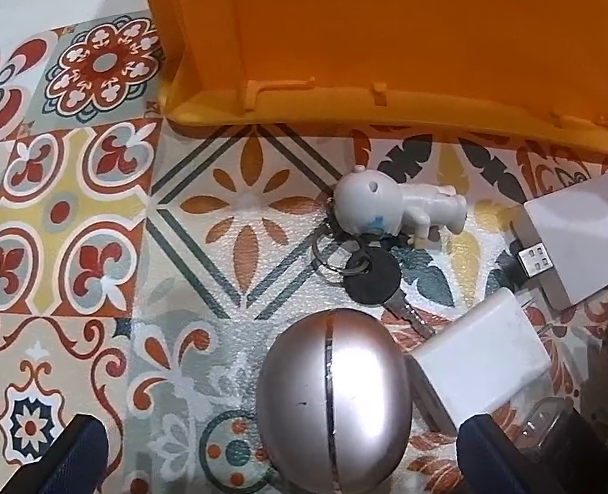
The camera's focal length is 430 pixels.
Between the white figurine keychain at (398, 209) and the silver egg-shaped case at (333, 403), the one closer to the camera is the silver egg-shaped case.
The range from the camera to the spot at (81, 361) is 15.3 centimeters.
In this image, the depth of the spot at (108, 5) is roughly 23.9 centimeters.
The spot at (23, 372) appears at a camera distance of 15.0 centimeters.
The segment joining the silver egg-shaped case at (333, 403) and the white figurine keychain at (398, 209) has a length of 7.4 centimeters.
